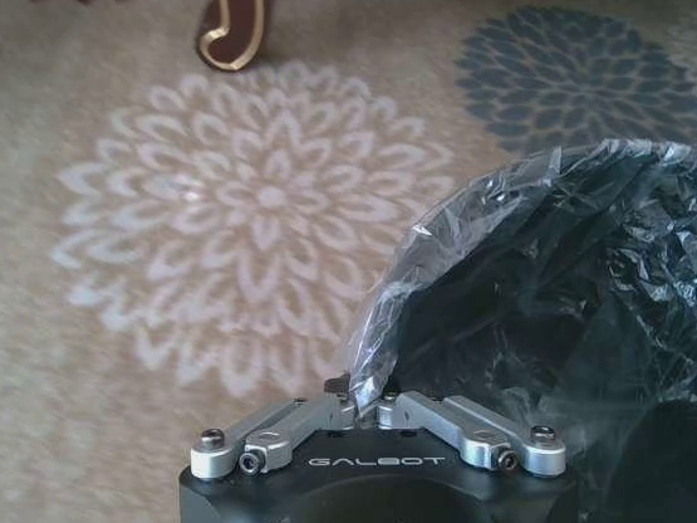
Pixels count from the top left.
Estimate the real-world distance between the point at (227, 11) and the point at (264, 216). Measure in millimetres.

243 mm

Depth estimate for the point at (501, 3), please. Measure in millimetres.

781 mm

From where the camera stands, is the point at (351, 104) or the point at (264, 216) closer?

the point at (264, 216)

From the camera, how far is the point at (197, 289)? Measure in millimetres.

488 mm

In terms of depth, which comes first from the camera: the point at (127, 16) or the point at (227, 11)?

the point at (227, 11)

